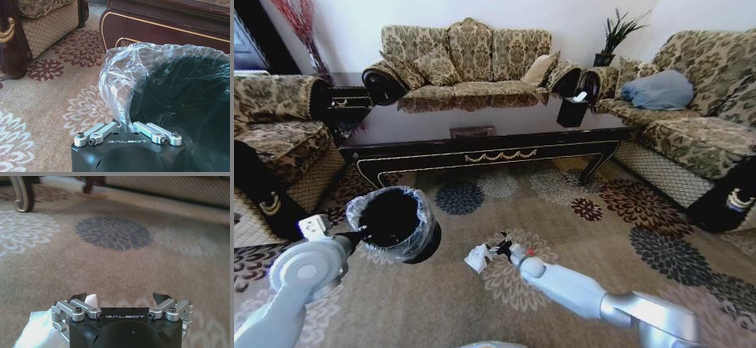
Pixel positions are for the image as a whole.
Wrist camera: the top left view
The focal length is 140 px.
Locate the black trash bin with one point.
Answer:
[180,93]

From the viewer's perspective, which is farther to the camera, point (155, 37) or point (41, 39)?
point (41, 39)

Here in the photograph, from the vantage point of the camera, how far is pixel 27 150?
1.829 ft

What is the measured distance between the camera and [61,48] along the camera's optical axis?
3.628ft

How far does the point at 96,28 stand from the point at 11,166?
1292 millimetres

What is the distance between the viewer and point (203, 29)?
1.743 ft

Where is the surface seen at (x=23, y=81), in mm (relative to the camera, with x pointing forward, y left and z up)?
(815, 532, 42)

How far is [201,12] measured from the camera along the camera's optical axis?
0.486 metres

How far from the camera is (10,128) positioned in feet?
2.000

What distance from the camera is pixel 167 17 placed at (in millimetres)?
540

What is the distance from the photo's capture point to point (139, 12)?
0.556 metres

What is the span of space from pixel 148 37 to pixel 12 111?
0.718 metres

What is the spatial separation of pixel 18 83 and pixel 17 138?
0.348 m

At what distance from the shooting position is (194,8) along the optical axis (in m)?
0.483

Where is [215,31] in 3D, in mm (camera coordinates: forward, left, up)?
(522, -371, 213)

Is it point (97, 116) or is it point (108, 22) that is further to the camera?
point (97, 116)

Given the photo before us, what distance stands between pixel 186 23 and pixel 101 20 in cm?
35.2

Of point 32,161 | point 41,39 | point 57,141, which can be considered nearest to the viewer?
point 32,161
